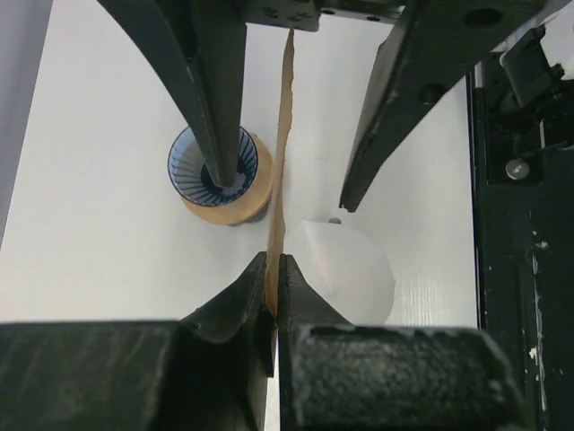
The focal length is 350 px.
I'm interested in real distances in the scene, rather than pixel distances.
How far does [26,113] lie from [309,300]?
691 mm

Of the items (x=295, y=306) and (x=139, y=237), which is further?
(x=139, y=237)

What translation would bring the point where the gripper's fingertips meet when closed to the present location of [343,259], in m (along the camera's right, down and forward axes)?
(0.049, 0.018, 0.145)

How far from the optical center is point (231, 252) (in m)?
0.495

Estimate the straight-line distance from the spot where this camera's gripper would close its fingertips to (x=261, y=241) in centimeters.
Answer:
34.7

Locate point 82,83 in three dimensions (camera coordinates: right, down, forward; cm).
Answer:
(-34.6, -22.4, 57.8)

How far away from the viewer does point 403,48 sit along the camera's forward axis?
0.092m

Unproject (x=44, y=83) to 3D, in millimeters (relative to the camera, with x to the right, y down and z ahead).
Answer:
(-416, -227, 586)

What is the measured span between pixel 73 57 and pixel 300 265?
57.0 cm

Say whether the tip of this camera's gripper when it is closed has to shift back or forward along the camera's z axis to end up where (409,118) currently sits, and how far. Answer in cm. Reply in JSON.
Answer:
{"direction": "back", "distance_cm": 3.3}

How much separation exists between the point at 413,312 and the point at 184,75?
16.72 inches

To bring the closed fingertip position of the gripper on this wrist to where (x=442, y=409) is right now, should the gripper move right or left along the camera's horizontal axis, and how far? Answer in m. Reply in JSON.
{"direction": "right", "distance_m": 0.017}

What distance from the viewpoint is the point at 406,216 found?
48.0 cm

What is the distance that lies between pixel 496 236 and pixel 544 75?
0.201m

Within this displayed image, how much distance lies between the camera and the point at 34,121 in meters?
0.573

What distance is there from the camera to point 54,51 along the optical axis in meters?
0.597

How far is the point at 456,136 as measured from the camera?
1.627 ft

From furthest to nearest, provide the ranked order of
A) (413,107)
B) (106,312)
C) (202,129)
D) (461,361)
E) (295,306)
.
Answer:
(106,312) > (202,129) > (413,107) > (295,306) > (461,361)

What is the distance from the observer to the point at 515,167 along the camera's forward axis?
0.472m

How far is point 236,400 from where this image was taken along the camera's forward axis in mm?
63

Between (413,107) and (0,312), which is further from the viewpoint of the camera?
(0,312)

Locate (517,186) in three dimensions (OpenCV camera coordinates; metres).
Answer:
(0.305, -0.044, 0.469)

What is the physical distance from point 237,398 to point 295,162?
0.464m

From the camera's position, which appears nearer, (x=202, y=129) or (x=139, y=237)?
(x=202, y=129)

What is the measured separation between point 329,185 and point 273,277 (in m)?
0.394

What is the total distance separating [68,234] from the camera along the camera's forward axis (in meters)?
0.527

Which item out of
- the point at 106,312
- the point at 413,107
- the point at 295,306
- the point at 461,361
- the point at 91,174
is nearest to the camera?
the point at 461,361
